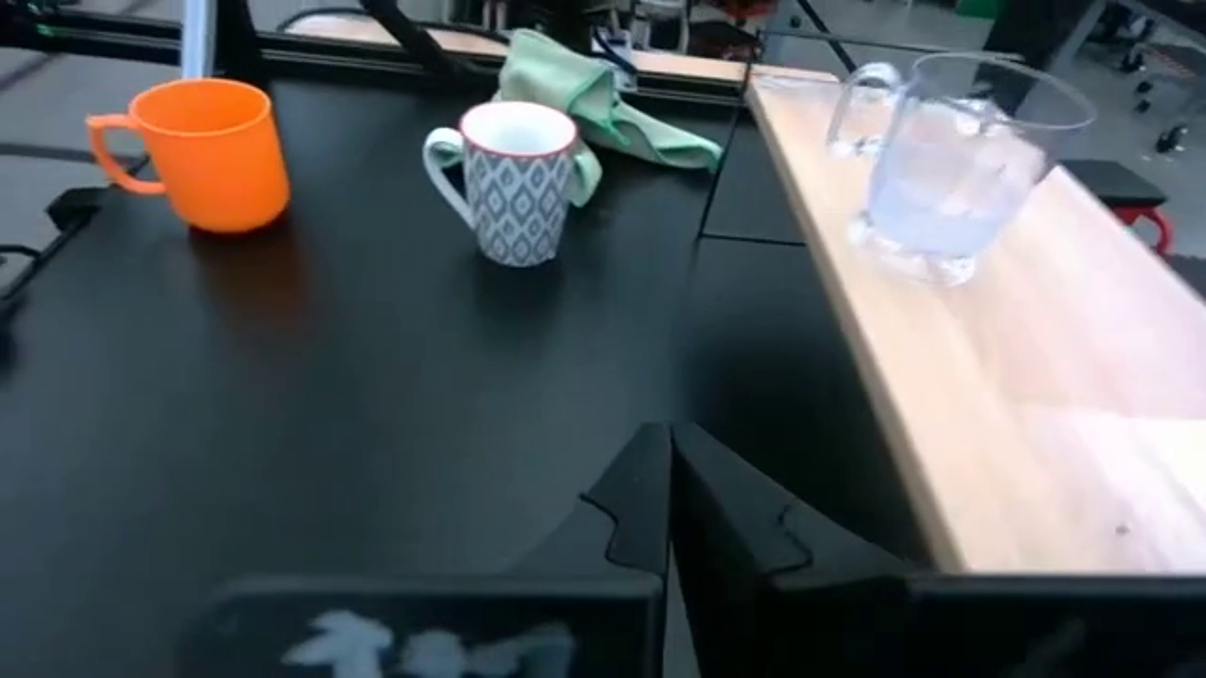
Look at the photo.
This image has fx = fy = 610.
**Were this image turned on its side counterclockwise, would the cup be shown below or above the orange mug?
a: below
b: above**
b

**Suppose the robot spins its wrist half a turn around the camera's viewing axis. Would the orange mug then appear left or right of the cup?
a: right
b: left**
a

